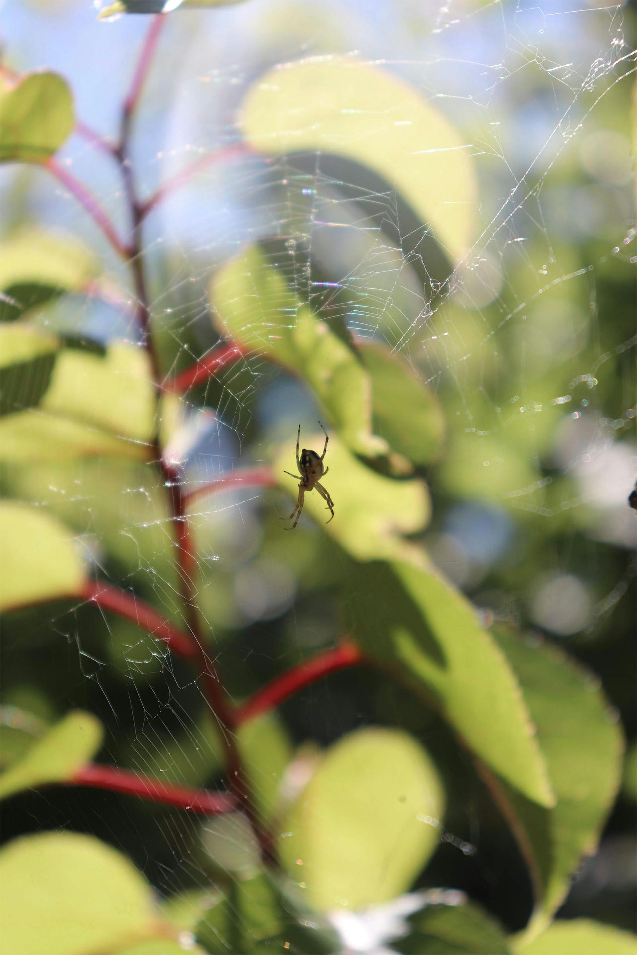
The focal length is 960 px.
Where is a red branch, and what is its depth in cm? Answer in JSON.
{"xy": [154, 790], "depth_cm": 20.6}
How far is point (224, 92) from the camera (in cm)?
25.2
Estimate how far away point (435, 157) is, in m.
0.194
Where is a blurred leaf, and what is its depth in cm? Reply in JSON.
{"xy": [565, 759], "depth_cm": 18.8}
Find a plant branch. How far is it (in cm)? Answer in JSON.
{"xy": [167, 469], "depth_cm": 20.5}
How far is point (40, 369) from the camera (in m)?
0.203
